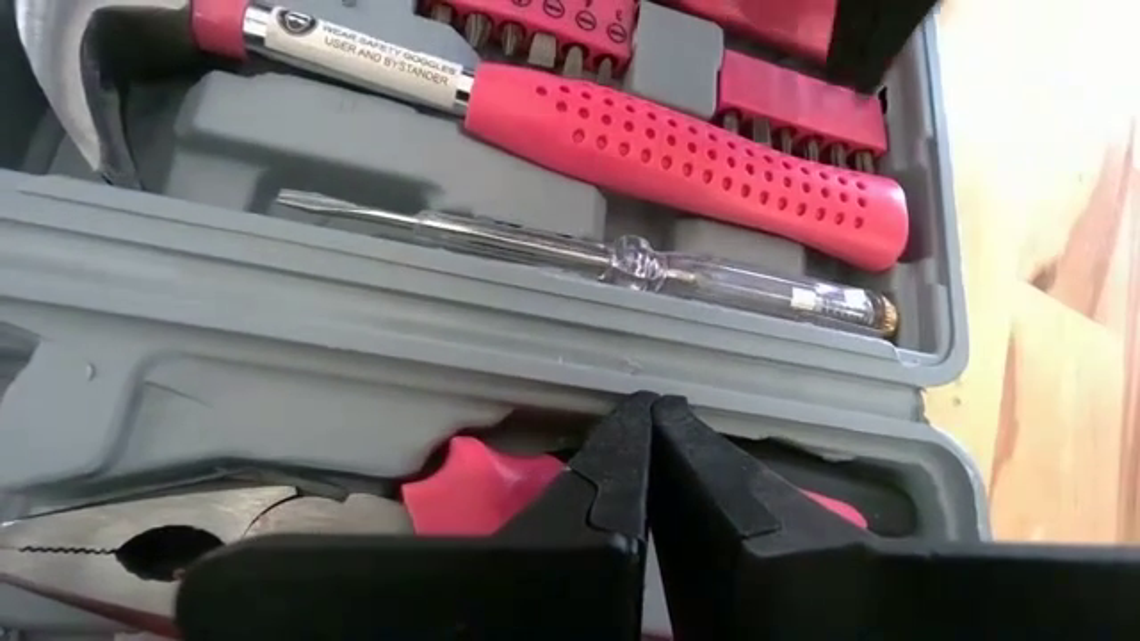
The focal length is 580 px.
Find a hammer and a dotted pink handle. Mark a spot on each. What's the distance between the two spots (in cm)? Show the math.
Hammer: at (100, 43), depth ≈ 9.8 cm
Dotted pink handle: at (602, 136), depth ≈ 11.6 cm
Difference across the image ≈ 8.8 cm
Depth difference = 11.6 − 9.8 = 1.8 cm
Total distance = √(difference across the image² + depth difference²) = √(8.8² + 1.8²) = 9.0 cm
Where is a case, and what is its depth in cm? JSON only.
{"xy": [239, 339], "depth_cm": 9.2}
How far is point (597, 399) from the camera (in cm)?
10.4
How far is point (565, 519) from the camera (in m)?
0.06
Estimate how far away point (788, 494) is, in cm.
6.8
